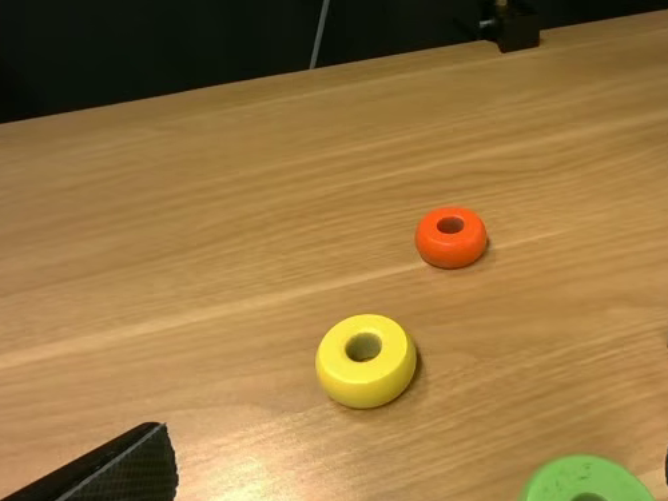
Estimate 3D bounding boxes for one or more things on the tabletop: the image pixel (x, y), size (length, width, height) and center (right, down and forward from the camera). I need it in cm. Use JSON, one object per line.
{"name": "yellow wooden ring", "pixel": [365, 361], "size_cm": [4.5, 4.3, 2.1], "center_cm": [1.7, 5.7, 25.1]}

